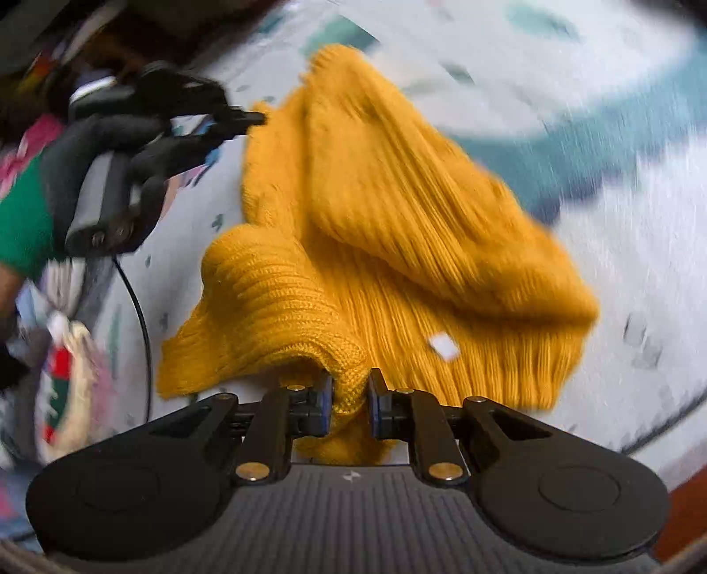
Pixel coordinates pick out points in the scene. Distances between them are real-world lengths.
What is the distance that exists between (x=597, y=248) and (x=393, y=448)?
13.7cm

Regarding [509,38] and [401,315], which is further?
[509,38]

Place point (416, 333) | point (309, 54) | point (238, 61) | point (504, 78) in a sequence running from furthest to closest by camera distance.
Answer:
1. point (238, 61)
2. point (309, 54)
3. point (504, 78)
4. point (416, 333)

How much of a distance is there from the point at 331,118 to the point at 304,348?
172 millimetres

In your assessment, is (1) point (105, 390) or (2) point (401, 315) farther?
(1) point (105, 390)

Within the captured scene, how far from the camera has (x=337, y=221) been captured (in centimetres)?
18.2

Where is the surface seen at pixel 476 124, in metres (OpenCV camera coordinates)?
(0.084, -0.117, 0.188)

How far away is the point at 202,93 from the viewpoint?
0.658 feet

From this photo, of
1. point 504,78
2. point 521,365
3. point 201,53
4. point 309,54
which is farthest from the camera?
point 201,53

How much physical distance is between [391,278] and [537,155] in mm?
117

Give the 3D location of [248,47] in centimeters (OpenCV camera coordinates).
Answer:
(-23.1, -56.6, 55.5)

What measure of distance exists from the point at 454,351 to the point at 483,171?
10.2 cm

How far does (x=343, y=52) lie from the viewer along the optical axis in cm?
22.8

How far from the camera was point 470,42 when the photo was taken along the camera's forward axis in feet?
0.70

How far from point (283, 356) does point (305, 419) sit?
0.05 metres

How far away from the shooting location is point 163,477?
5.0 cm

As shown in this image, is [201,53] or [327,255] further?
[201,53]

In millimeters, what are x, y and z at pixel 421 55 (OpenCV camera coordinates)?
(66, -225, 240)

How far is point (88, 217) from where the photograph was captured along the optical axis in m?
0.14

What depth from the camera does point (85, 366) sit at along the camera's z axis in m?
0.44

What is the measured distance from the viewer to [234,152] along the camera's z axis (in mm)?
366

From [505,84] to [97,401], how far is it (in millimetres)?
704

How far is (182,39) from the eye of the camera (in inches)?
35.88
